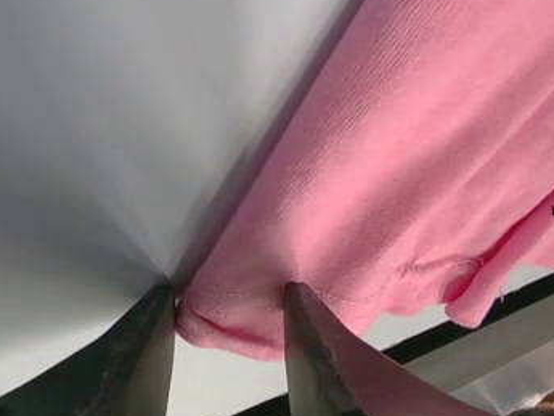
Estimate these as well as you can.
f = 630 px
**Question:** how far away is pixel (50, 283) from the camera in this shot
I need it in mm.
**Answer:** 122 millimeters.

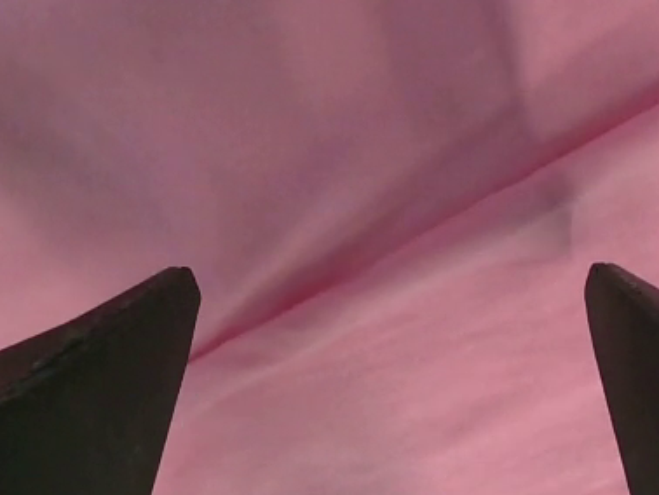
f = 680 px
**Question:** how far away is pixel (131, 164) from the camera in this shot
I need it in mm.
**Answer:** 153 millimeters.

